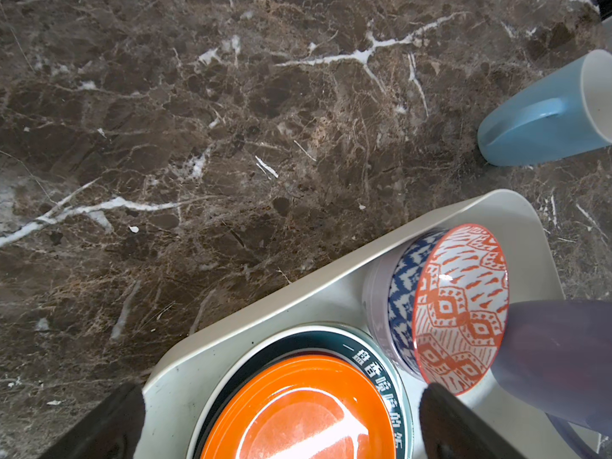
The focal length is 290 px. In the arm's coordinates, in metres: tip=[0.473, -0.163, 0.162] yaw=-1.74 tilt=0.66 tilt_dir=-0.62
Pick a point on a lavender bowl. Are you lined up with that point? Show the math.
Lavender bowl: pixel (373, 292)
Where the gripper would land if lowered straight down: (220, 327)
Gap right in the image ~ 0.109 m
Gap up in the image ~ 0.027 m
Image right, in the arm's axes = (cos(yaw), sin(yaw)) = (cos(-1.74), sin(-1.74)) = (-0.168, -0.986)
Image up, in the arm's axes = (-sin(yaw), cos(yaw)) = (0.986, -0.168)
Move = gap right * image right + gap up * image up = 0.109 * (-0.168, -0.986) + 0.027 * (0.986, -0.168) = (0.008, -0.112) m
Goal = tip + move = (0.473, -0.163) + (0.008, -0.112) = (0.481, -0.275) m
Distance to move = sqrt(0.008**2 + (-0.112)**2) = 0.112 m
Lined up (within 0.02 m)? 0.112 >= 0.02, so no
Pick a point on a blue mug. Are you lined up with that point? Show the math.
Blue mug: pixel (547, 115)
Where the gripper would land if lowered straight down: (220, 327)
Gap right in the image ~ 0.271 m
Gap up in the image ~ 0.169 m
Image right, in the arm's axes = (cos(yaw), sin(yaw)) = (cos(-1.74), sin(-1.74)) = (-0.168, -0.986)
Image up, in the arm's axes = (-sin(yaw), cos(yaw)) = (0.986, -0.168)
Move = gap right * image right + gap up * image up = 0.271 * (-0.168, -0.986) + 0.169 * (0.986, -0.168) = (0.121, -0.296) m
Goal = tip + move = (0.473, -0.163) + (0.121, -0.296) = (0.594, -0.459) m
Distance to move = sqrt(0.121**2 + (-0.296)**2) = 0.320 m
Lined up (within 0.02 m)? 0.320 >= 0.02, so no
